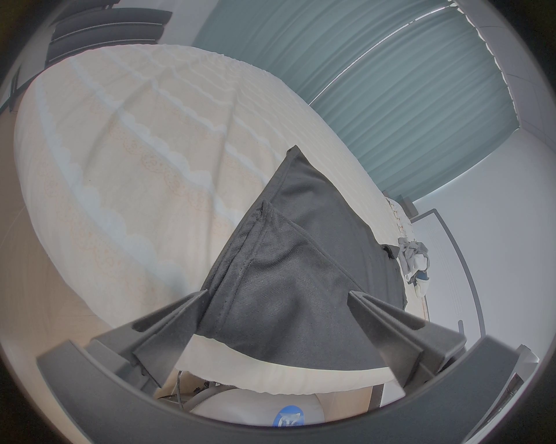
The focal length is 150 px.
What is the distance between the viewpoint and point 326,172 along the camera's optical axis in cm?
36.0

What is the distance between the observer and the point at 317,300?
148 mm

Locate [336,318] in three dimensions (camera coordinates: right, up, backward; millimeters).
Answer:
(71, -117, -155)

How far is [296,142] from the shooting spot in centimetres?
32.7

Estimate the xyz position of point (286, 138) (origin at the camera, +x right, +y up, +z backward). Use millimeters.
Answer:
(18, 181, -297)

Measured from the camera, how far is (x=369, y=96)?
102.8 cm

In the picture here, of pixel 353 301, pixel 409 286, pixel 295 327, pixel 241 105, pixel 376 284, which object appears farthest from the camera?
pixel 409 286

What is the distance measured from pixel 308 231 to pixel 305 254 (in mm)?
38

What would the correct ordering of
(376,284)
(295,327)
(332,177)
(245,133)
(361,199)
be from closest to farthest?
(295,327) < (245,133) < (376,284) < (332,177) < (361,199)

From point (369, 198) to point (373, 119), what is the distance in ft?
3.98

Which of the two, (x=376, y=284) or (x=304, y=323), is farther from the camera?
(x=376, y=284)

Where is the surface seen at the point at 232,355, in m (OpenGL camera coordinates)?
(-0.034, -0.101, -0.088)

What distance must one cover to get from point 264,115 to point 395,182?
6.286ft

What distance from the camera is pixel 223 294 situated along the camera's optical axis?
0.314ft

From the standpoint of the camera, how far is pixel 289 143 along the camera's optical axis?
0.960 feet

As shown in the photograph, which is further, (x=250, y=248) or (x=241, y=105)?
(x=241, y=105)

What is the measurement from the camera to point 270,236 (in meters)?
0.14

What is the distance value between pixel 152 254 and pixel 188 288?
0.107ft

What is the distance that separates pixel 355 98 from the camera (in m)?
1.08

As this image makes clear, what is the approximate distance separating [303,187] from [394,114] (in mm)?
1718

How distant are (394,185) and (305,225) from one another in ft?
6.54

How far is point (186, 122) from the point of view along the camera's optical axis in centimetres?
13.9
